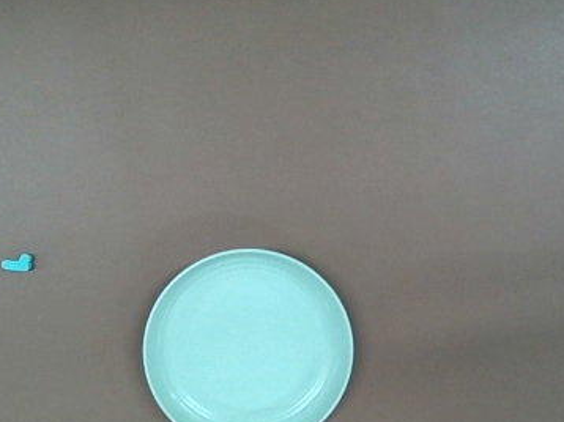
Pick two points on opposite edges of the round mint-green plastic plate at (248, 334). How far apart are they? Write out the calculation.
Real span ~ 19.7 cm
Opposite edges: (144, 350), (352, 350)
Span in pixels = 352 - 144 = 208 px
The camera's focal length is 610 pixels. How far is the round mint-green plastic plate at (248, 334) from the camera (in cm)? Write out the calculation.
Depth = focal length * real span / span in pixels = 610 * 19.7 / 208 = 57.8 cm
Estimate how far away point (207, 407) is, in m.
0.599
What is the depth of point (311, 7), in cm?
56.2
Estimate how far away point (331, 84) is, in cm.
57.2
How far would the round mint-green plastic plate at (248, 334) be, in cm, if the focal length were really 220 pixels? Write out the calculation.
Depth = focal length * real span / span in pixels = 220 * 19.7 / 208 = 20.8 cm
